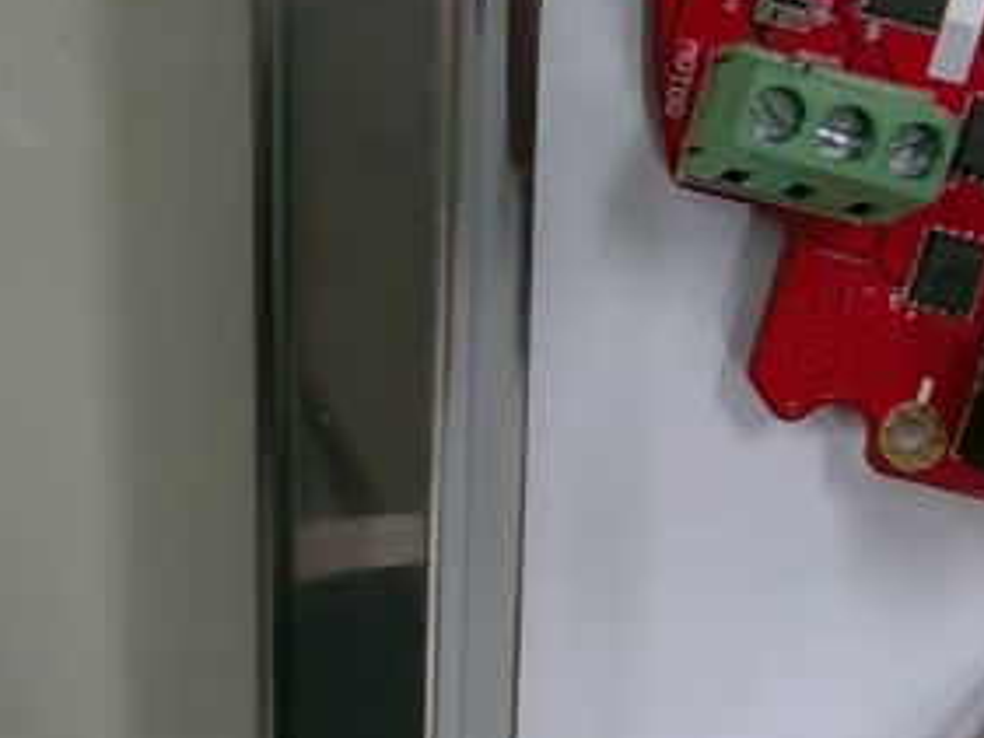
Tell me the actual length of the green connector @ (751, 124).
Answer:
1.7 cm.
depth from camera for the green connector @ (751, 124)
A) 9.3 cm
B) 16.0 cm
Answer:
A
